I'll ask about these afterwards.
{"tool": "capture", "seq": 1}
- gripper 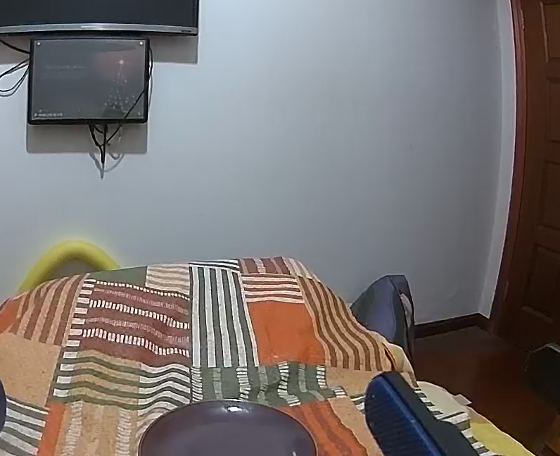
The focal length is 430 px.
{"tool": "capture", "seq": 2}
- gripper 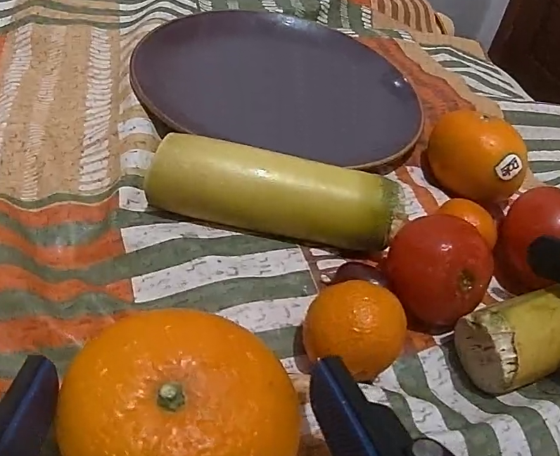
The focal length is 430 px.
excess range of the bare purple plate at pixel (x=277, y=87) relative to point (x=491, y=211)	0.06 meters
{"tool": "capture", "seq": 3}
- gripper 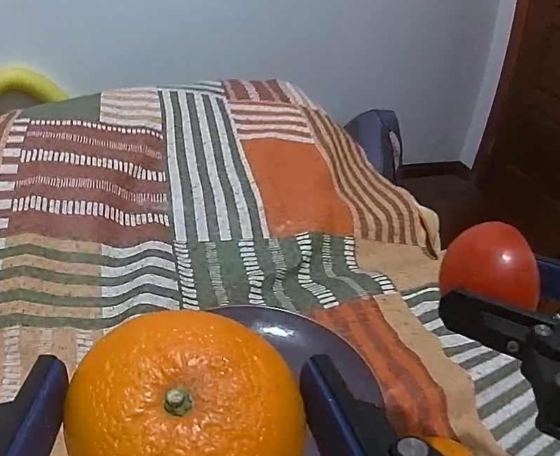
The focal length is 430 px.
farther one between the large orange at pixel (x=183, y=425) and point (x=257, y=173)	Point (x=257, y=173)
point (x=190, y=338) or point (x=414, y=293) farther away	Point (x=414, y=293)
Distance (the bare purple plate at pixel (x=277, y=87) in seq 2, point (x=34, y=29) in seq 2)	0.20 meters
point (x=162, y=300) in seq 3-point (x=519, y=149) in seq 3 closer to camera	Point (x=162, y=300) in seq 3
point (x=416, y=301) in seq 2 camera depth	0.16 meters
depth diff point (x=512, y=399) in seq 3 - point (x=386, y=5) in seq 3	-1.14 meters
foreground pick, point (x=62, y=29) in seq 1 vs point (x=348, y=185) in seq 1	Point (x=62, y=29) in seq 1
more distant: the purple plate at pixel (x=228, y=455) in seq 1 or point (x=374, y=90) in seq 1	Point (x=374, y=90) in seq 1
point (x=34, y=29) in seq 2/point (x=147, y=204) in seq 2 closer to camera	Point (x=147, y=204) in seq 2
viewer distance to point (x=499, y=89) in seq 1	2.08 meters
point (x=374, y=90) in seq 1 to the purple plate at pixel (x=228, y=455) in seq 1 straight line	1.61 meters
